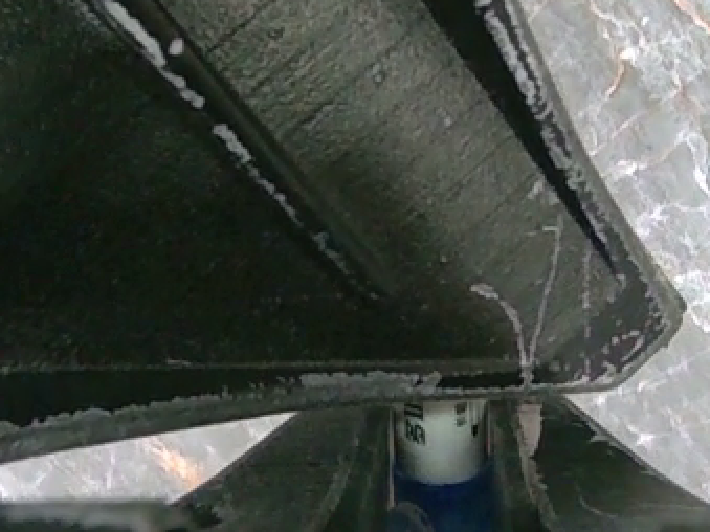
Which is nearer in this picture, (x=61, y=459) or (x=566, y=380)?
(x=566, y=380)

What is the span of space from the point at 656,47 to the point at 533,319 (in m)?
0.176

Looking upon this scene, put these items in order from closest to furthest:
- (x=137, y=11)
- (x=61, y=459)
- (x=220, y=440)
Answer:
(x=137, y=11), (x=220, y=440), (x=61, y=459)

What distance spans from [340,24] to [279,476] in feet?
0.137

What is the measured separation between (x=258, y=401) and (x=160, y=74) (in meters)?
0.032

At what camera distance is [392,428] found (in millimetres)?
97

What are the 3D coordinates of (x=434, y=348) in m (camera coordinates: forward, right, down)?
(0.100, 0.009, 0.009)

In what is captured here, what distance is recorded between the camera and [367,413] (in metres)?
0.102

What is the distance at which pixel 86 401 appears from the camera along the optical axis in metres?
0.083

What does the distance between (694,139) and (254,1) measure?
0.213 metres

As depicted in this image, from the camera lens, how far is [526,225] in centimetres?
9.9

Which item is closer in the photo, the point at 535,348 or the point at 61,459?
the point at 535,348

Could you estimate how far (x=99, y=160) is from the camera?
0.258ft

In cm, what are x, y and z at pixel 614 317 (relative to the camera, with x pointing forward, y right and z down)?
(10.9, 3.2, 0.6)

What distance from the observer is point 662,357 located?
0.295 metres

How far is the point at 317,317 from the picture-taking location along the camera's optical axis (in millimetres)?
93

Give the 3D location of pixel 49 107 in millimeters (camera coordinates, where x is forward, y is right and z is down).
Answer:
(75, -24, -13)

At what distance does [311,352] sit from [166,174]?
2.5cm

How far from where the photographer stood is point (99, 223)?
8.1 centimetres

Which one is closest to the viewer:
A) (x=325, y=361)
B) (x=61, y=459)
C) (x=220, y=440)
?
(x=325, y=361)

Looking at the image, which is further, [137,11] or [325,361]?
[325,361]

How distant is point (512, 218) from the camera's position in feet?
0.320
